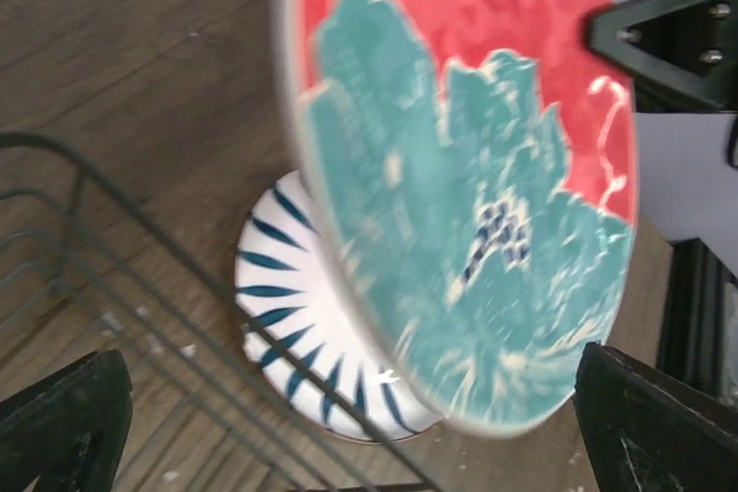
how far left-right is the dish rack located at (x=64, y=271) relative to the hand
Left 160 millimetres
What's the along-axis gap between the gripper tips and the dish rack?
154 millimetres
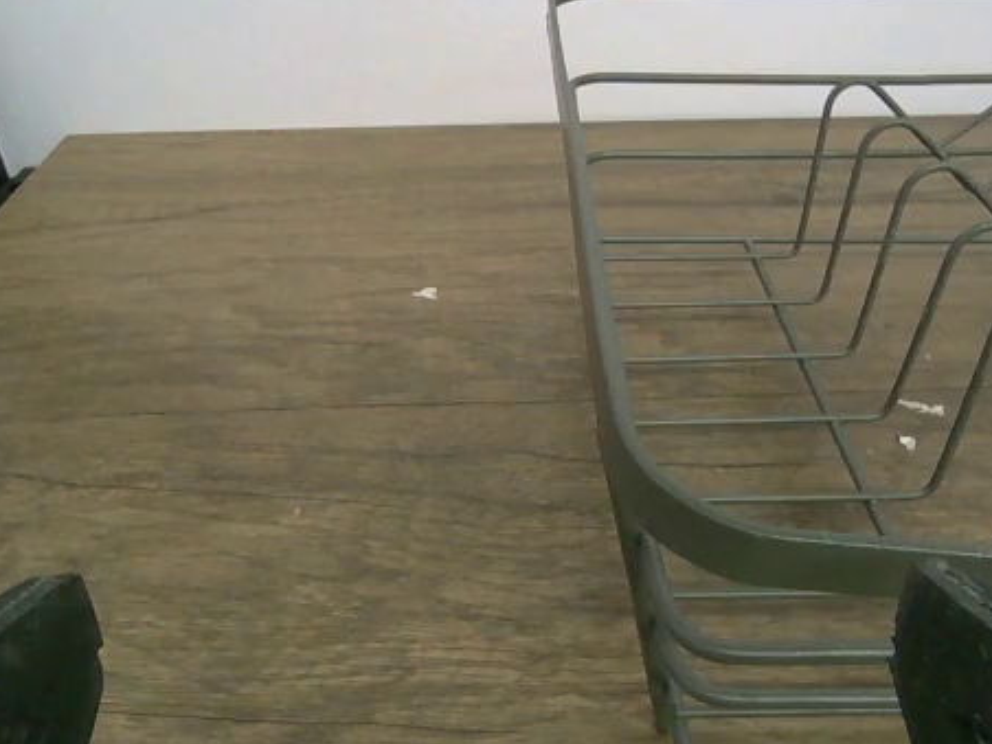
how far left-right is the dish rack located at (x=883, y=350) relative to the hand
Right 142 millimetres
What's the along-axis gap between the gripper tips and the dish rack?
204 millimetres
